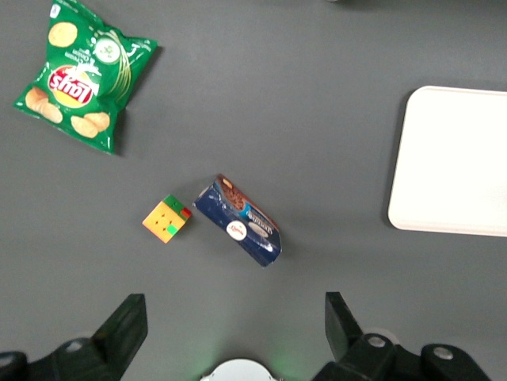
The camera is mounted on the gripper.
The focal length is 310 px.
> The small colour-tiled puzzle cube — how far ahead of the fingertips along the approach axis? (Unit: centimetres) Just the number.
34.3
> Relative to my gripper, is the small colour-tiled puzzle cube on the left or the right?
left
